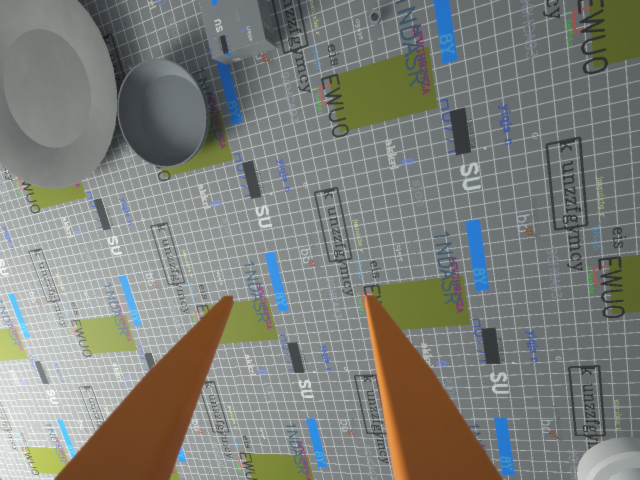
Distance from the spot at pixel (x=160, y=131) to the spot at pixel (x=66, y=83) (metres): 0.129 meters
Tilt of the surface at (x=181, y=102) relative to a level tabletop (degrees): 0°
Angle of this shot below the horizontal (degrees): 70°
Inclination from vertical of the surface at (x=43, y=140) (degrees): 89°
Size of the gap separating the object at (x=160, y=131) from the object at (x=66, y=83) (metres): 0.009 meters
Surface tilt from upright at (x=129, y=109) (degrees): 28°
